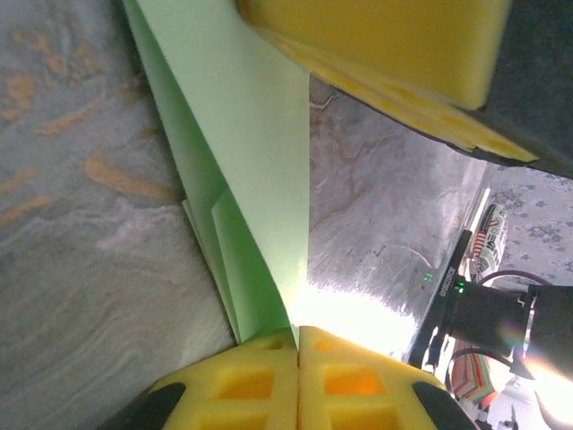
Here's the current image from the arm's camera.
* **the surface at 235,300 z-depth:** 3 inches.
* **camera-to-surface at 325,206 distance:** 4 inches.
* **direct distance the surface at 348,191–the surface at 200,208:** 3 inches.
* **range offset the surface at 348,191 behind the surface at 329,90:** 1 inch.
